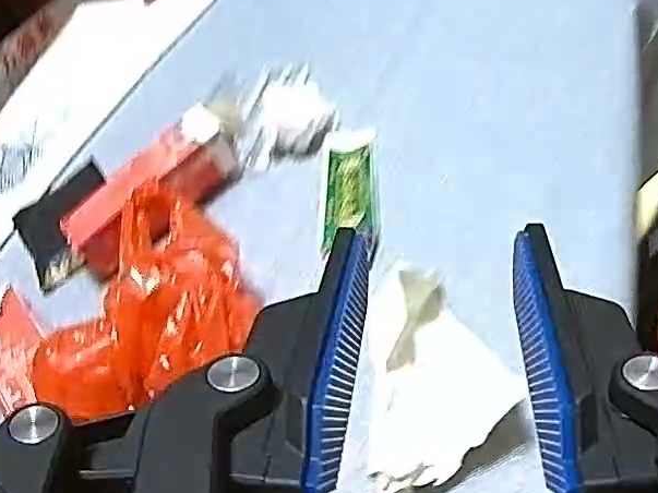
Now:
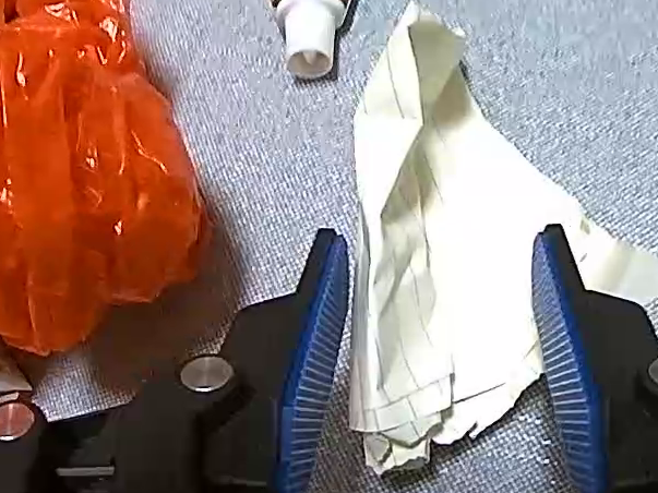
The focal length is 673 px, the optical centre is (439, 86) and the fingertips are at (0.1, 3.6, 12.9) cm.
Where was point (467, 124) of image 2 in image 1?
[439, 320]
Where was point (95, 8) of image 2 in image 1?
[216, 256]
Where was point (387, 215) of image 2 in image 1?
[388, 367]
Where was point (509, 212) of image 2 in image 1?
[463, 369]
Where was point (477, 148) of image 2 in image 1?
[445, 333]
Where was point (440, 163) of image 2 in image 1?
[421, 341]
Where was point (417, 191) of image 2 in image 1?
[407, 357]
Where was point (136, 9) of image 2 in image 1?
[233, 253]
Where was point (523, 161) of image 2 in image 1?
[477, 340]
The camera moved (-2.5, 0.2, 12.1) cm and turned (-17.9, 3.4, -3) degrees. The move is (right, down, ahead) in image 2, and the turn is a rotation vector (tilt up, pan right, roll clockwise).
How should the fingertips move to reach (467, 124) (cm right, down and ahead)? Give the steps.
Match in image 1: (439, 320)
Lens distortion: small
Without the rotation = (439, 320) rotated by (17.9, -3.4, 3) degrees = (394, 100)
Disparity in x = 394 - 467 = -73 px
Pixels from centre = 394 - 439 = -45 px
Depth = (focal length · move right - pixels from centre · move ahead) / disparity = (673 · (-2.5) - (-45) · 12.1) / (-73) = (-1682.5 - (-544.5)) / (-73) = -1138 / (-73) = 15.6 cm
Right of the camera = (x - centre x) · depth / focal length = (467 - 439) · 15.6 / 673 = 0.6 cm
Down from the camera = (y - centre y) · depth / focal length = (124 - 86) · 15.6 / 673 = 0.9 cm
Offset = (right, down, depth) - fingertips = (0.6, 0.9, 15.6) - (0.1, 3.6, 12.9) = (0.5, -2.7, 2.7) cm
Between the fingers? no
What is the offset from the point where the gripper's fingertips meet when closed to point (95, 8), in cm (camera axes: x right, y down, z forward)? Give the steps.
Match in image 1: (216, 256)
Lens distortion: too large to triangulate
Depth by eye ≈ 15.7 cm
Right of the camera ≈ -8.9 cm
Down from the camera ≈ -2.0 cm
Offset = (right, down, depth) - fingertips = (-8.9, -2.0, 15.7) - (0.1, 3.6, 12.9) = (-9.0, -5.6, 2.8) cm
Between the fingers? no
